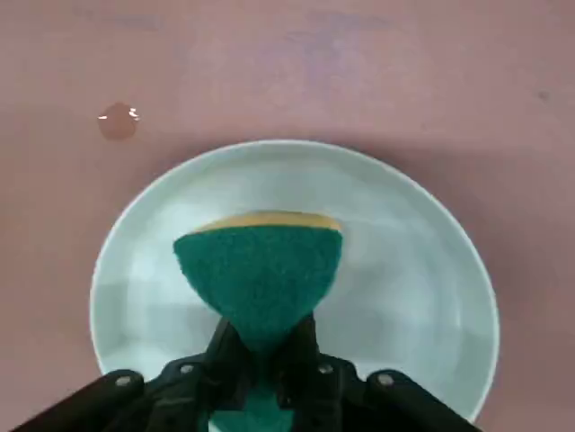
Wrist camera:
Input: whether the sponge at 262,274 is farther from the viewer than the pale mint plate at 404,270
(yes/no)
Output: No.
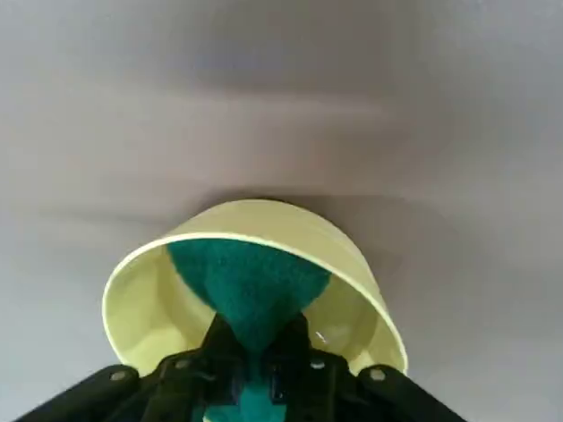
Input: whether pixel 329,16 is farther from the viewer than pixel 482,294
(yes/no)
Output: No.
